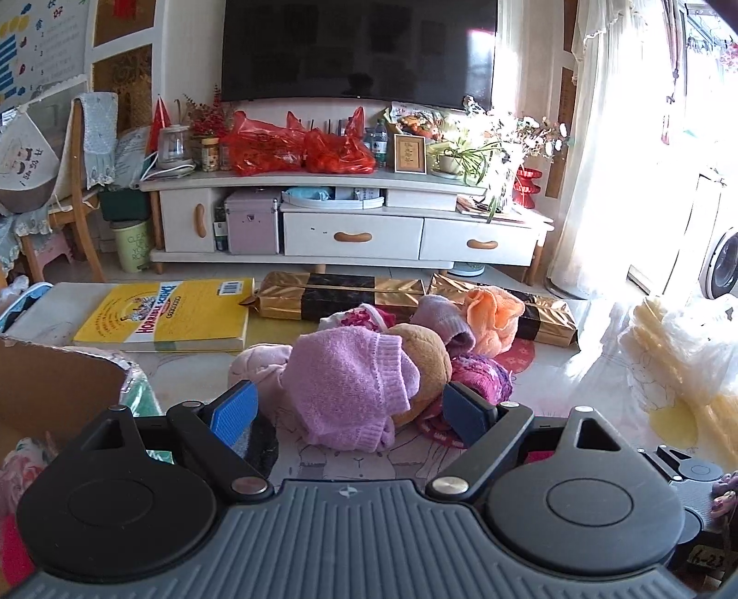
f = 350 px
- the spot at pixel (498, 213) z-depth: 136.1 cm
- the spot at pixel (402, 195) to the spot at pixel (317, 397) depth separation: 111.5 cm
- the spot at pixel (237, 267) distance from viewpoint: 145.2 cm
- the spot at pixel (617, 203) depth from viewpoint: 110.9 cm
- distance from the spot at pixel (498, 213) to the spot at pixel (317, 397): 139.5 cm
- the spot at pixel (152, 68) distance from viewpoint: 116.7 cm
- the spot at pixel (213, 320) camera distance: 40.0 cm
- the spot at pixel (402, 195) to the spot at pixel (237, 267) straight line: 77.0 cm
